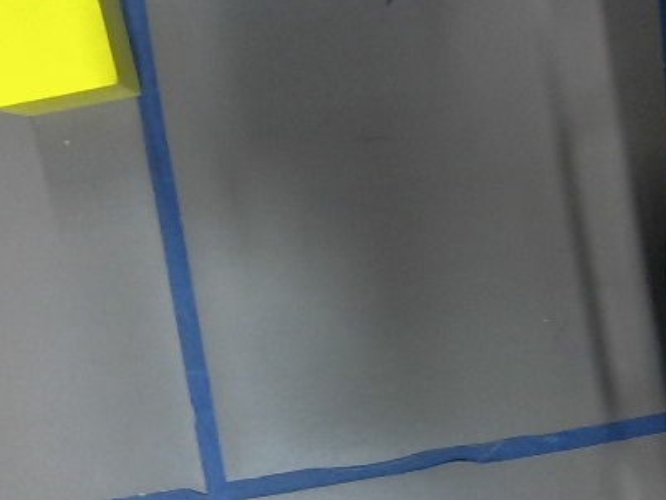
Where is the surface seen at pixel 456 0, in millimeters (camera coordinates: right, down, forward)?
(55, -112, 344)

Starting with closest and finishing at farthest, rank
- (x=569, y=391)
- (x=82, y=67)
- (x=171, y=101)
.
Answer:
1. (x=82, y=67)
2. (x=171, y=101)
3. (x=569, y=391)

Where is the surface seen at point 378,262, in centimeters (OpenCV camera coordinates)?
(2.1, 0.6, 35.6)

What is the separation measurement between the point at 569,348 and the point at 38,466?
0.839 feet

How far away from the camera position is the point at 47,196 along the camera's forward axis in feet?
1.12

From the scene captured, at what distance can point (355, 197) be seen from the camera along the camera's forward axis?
0.35 metres

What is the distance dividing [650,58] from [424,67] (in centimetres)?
10.6

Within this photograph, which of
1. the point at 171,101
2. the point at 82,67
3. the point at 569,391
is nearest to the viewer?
the point at 82,67

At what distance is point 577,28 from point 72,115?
9.05 inches

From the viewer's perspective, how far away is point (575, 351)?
1.203ft

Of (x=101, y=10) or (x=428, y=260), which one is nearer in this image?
(x=101, y=10)

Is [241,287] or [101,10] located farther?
[241,287]

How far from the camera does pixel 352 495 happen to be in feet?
1.21

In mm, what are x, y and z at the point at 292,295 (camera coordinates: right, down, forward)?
(-19, 21, 356)

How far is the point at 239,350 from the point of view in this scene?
1.171ft

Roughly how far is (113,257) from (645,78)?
25.8 cm

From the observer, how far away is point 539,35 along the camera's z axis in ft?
1.14

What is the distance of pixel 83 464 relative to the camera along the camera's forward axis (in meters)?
0.36

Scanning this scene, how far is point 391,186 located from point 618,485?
18.8 cm

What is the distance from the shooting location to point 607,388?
370 mm

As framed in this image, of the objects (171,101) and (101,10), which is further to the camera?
(171,101)

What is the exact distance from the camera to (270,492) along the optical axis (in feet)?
1.20

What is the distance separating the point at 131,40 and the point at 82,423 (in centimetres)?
17.5
